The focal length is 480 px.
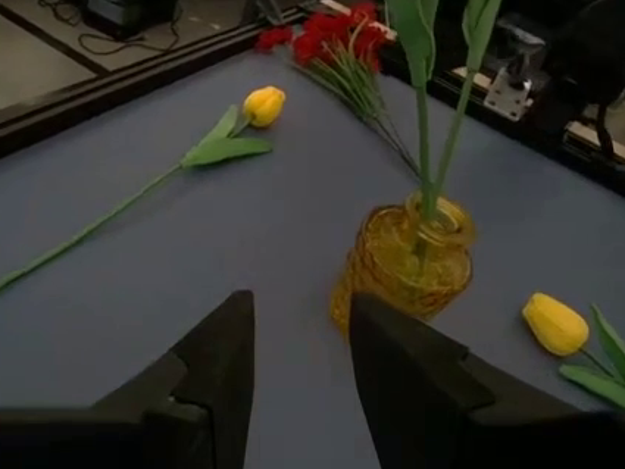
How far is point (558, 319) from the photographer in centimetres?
37.8

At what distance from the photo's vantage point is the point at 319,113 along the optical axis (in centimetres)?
54.4

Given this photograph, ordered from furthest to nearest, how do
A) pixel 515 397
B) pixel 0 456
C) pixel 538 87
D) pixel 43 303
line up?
1. pixel 538 87
2. pixel 43 303
3. pixel 515 397
4. pixel 0 456

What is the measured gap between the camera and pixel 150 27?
8.260 feet

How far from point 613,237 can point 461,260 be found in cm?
36.1

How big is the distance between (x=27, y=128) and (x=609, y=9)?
2.015 ft

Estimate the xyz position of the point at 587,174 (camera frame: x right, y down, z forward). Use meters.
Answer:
(0.356, -0.079, 0.655)

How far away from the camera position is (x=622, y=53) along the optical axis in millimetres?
561

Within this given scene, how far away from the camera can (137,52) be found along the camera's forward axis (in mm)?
2292

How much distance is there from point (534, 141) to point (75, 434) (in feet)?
2.339

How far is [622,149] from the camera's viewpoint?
0.706 metres

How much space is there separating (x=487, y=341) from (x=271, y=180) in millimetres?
221

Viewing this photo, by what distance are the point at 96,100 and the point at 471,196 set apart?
0.385 metres

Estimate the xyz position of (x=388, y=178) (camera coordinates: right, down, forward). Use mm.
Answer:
(76, -57, 496)

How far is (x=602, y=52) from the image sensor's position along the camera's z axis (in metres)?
0.565

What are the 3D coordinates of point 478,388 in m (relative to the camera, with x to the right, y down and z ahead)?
(0.022, 0.021, 0.066)

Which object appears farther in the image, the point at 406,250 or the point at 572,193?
the point at 572,193

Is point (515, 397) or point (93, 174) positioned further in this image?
point (93, 174)

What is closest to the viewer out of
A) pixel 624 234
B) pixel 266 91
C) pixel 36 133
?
pixel 36 133

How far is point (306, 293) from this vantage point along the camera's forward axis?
34.9 centimetres

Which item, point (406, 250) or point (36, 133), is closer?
point (406, 250)

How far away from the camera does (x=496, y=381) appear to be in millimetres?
69

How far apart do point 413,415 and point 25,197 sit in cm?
33.3
